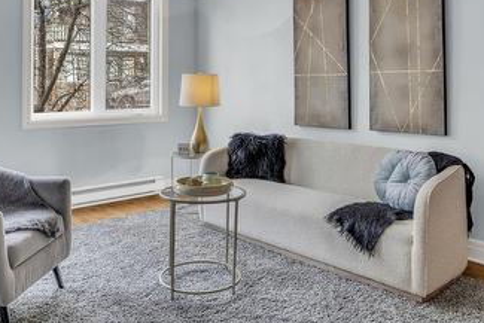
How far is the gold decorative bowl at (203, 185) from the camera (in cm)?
269.5
